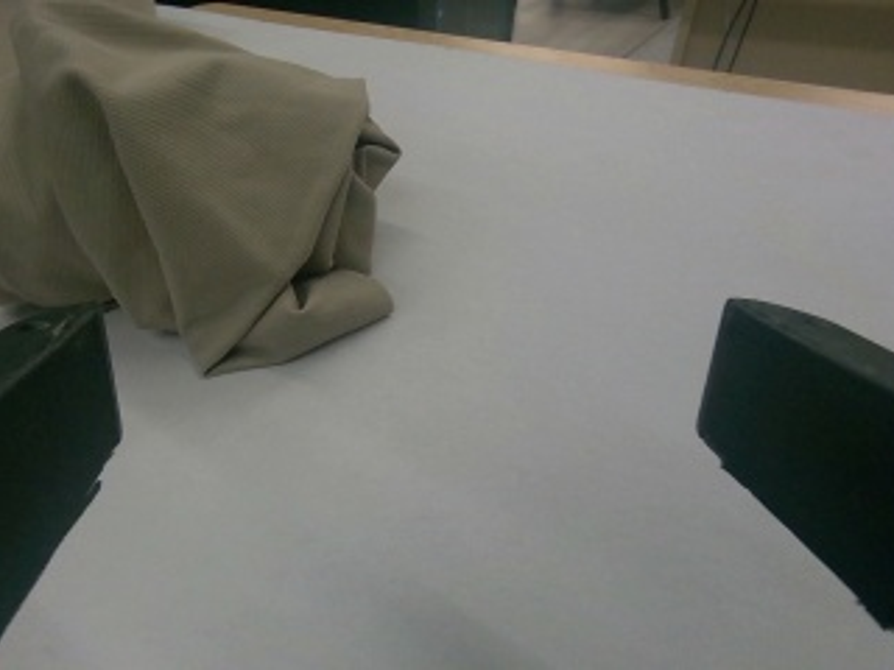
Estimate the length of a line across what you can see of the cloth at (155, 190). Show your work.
True size ≈ 9.9 cm
Opposite edges: (120, 302), (203, 38)
Size in pixels = sqrt((203 - 120)^2 + (302 - 38)^2) = 277 px
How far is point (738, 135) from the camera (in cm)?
32.8
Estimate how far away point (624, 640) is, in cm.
13.4
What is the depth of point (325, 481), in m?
0.17
